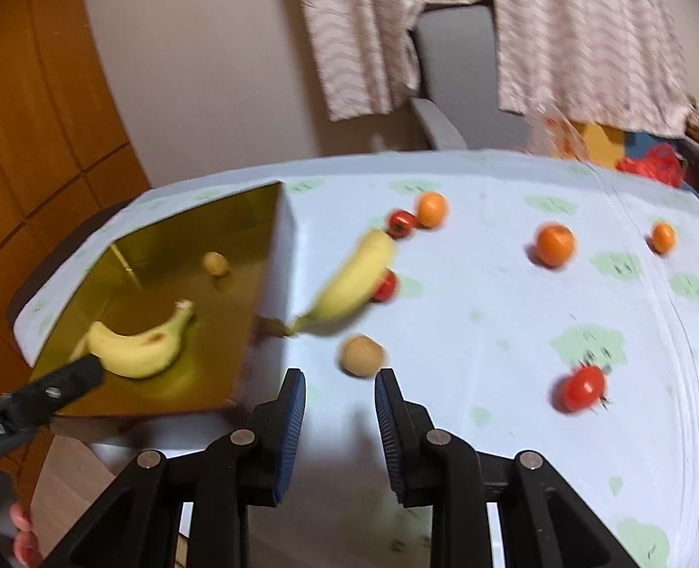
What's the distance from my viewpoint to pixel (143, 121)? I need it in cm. Maybe 121.1 centimetres.
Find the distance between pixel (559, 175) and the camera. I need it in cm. It's about 36.2 centimetres away.
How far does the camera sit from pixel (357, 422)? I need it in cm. That's 17.4 centimetres.
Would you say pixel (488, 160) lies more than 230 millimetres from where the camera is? Yes.
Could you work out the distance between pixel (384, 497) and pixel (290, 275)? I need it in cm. Approximately 20.6 centimetres.
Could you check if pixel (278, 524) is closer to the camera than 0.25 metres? Yes.
